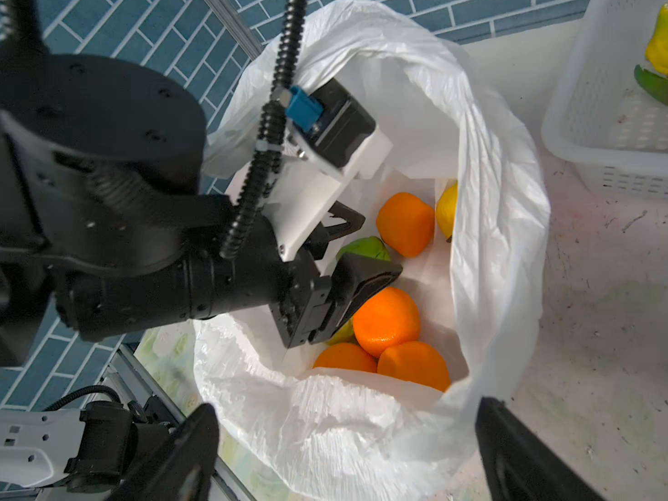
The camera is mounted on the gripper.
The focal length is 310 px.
**Question:** On which side of the orange at column 388, row 317, right or left as the camera sees it, should a brace go so it doesn't tip when the gripper pulls it sideways?
**Answer:** Left

**Question:** With the camera's rightward direction counted as positive, is the sideways correction the gripper needs to line up with the orange at column 388, row 317 positive or negative?
**Answer:** Positive

